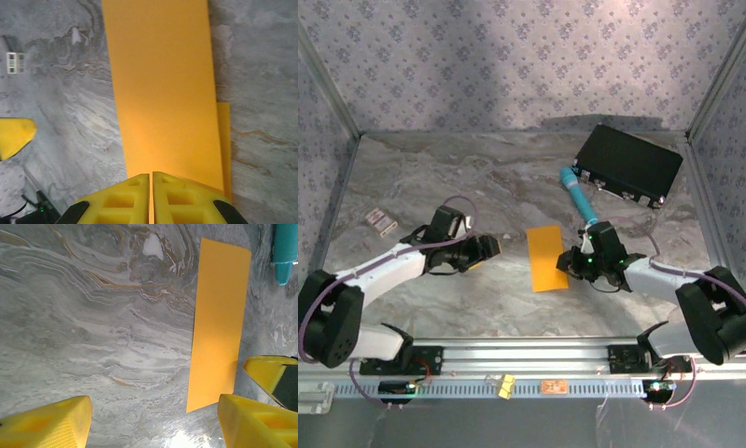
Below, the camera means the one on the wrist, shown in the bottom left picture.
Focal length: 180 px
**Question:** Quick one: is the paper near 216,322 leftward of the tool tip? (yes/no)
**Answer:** No.

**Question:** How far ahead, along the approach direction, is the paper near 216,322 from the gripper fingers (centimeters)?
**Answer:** 14.2 centimeters.

